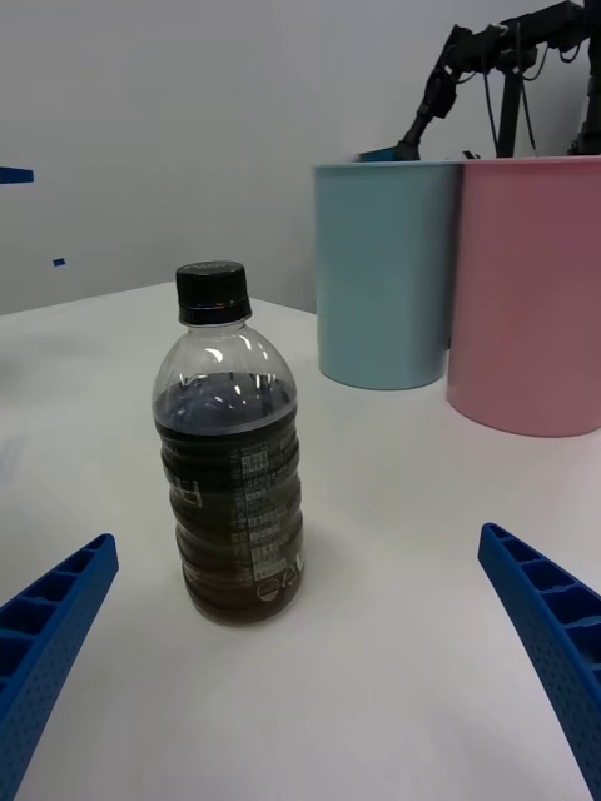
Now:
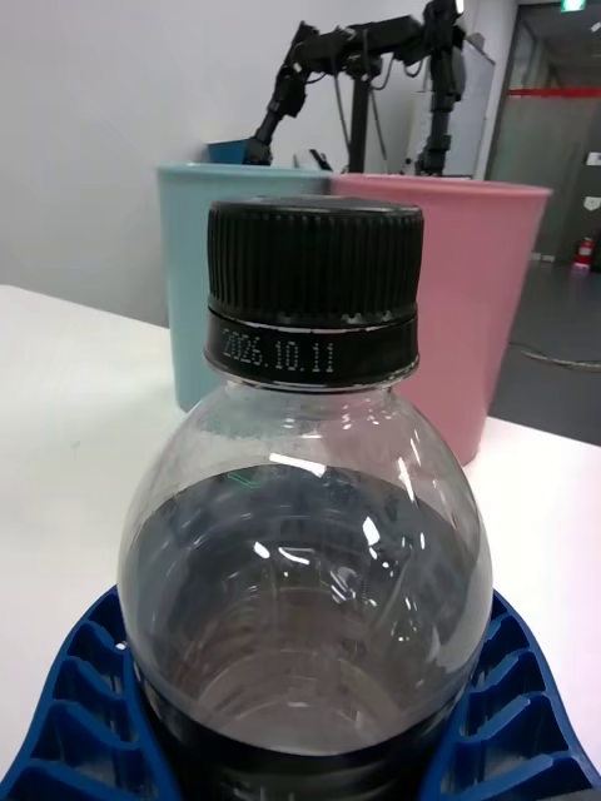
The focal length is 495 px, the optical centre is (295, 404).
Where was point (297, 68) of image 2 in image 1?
[448, 70]
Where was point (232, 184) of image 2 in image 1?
[375, 174]
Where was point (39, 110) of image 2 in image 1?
[216, 136]
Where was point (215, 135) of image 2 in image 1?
[371, 145]
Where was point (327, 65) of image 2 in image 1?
[477, 64]
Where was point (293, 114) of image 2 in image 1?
[442, 115]
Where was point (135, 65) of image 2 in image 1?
[297, 87]
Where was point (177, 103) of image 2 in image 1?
[333, 117]
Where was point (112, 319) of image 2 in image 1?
[268, 307]
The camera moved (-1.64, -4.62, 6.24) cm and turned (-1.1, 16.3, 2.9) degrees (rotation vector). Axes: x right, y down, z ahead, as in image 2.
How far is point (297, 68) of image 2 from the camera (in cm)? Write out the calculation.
Same point in image 1: (448, 70)
Lens distortion: too large to triangulate
Estimated depth ≈ 92.9 cm
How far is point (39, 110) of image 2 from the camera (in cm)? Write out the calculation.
Same point in image 1: (216, 136)
Lens distortion: small
With the camera's turn undone = (216, 136) rotated by (1.1, -16.3, -2.9) degrees = (42, 105)
Disparity in y = 105 − 110 = -5 px, too small to triangulate
Estimated depth ≈ 129.3 cm
